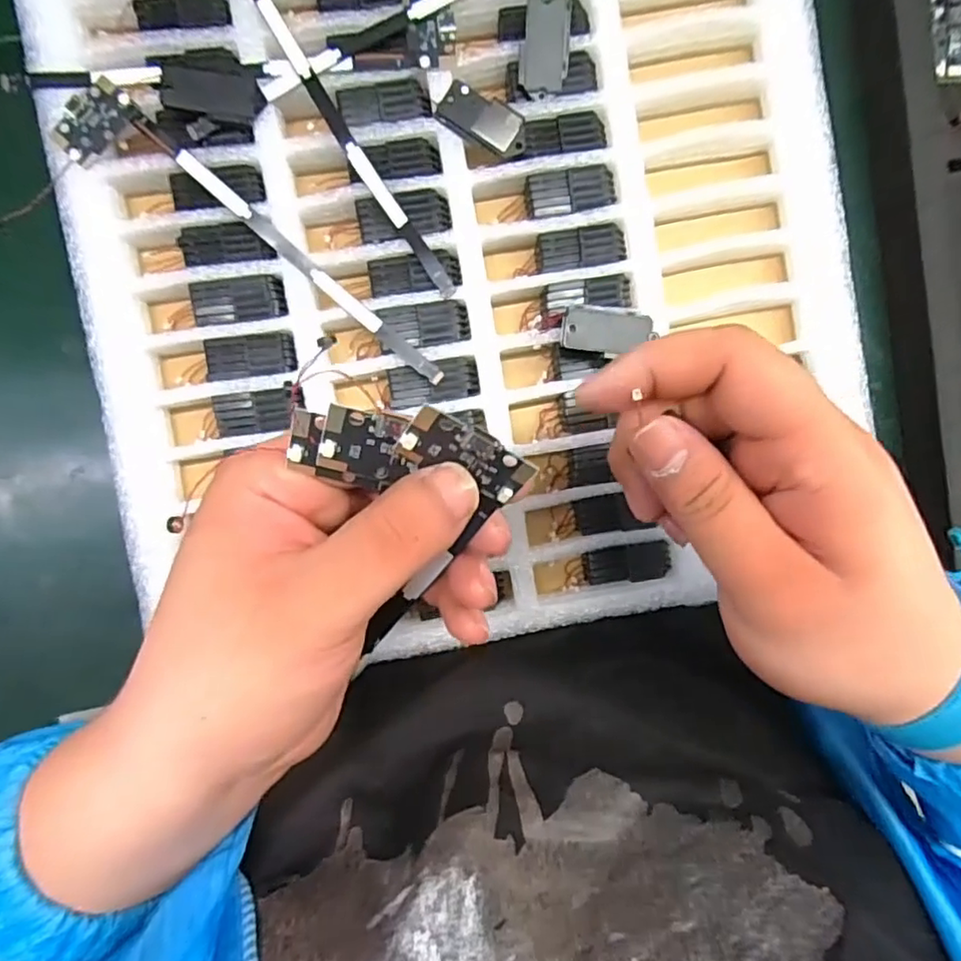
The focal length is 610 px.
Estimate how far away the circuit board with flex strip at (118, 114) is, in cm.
26.6
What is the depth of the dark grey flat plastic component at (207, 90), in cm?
26.1
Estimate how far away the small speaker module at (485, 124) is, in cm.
26.8
